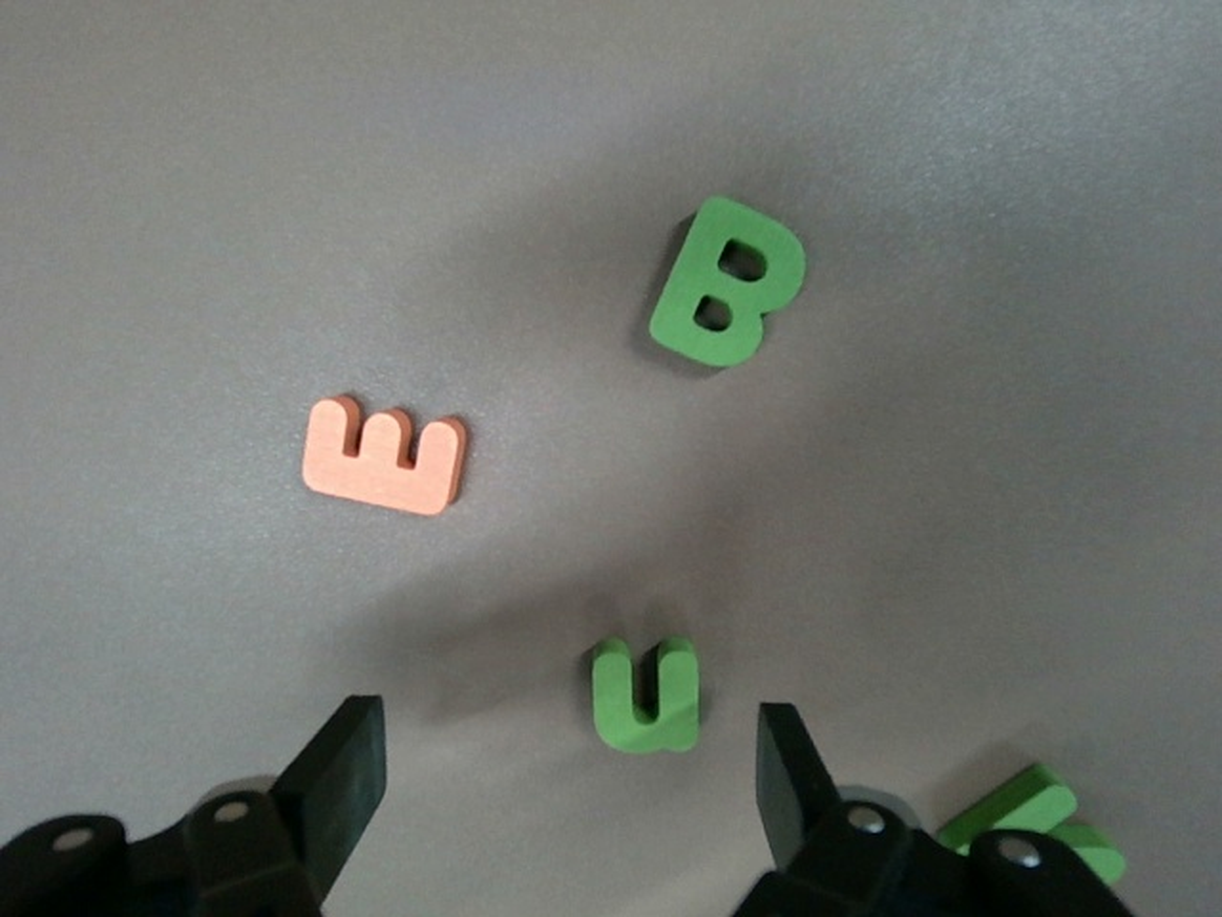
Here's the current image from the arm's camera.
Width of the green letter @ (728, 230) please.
roughly 2.2 cm
